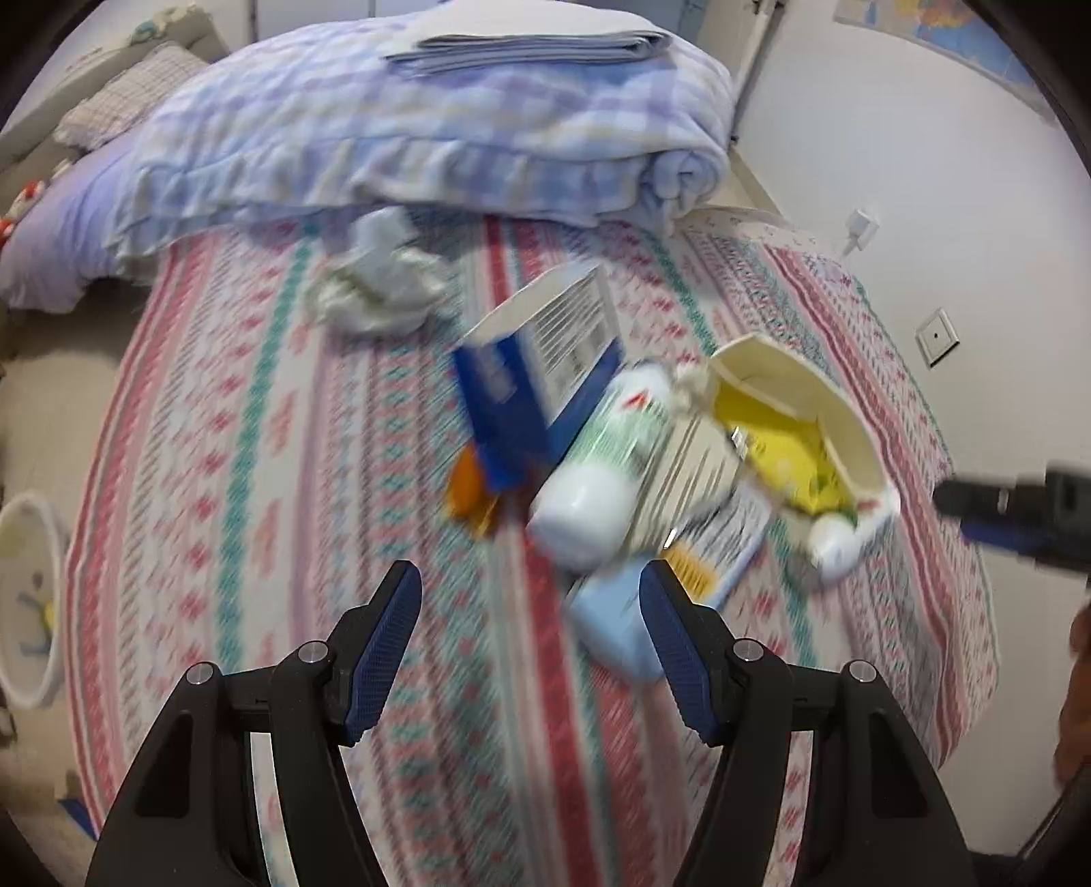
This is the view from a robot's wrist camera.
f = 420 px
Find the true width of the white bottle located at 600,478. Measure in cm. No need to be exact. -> 3 cm.
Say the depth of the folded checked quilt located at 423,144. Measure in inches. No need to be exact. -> 9 in.
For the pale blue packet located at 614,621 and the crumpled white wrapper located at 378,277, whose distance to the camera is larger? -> The crumpled white wrapper.
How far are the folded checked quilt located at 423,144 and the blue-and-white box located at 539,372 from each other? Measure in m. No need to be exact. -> 0.23 m.
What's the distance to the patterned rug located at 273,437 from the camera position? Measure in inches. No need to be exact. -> 8 in.
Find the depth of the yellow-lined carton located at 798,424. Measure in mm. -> 217 mm.
